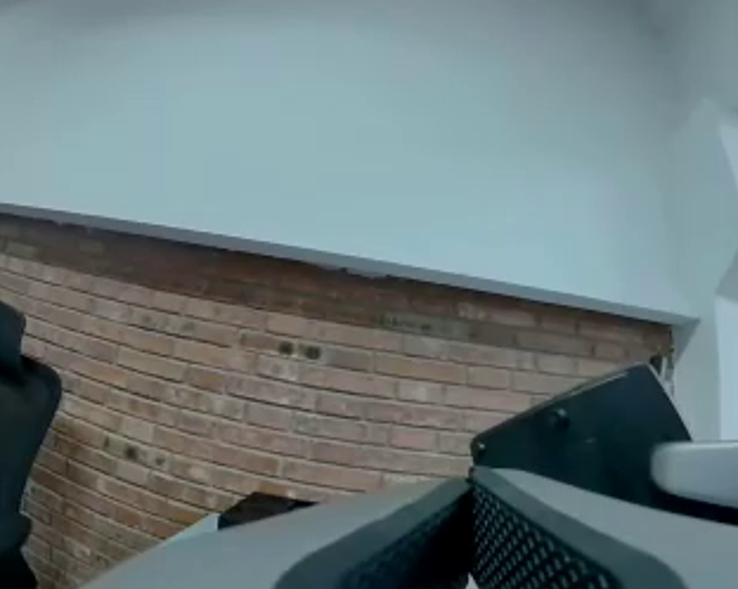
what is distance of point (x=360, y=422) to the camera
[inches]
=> Its depth is about 33.6 in.
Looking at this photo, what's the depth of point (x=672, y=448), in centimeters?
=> I'd say 11.9 cm.
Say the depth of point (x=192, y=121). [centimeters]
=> 98.4 cm.
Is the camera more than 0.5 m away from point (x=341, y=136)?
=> Yes
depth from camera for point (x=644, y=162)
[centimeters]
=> It's roughly 88.3 cm from the lens.
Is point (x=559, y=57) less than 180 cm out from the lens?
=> Yes
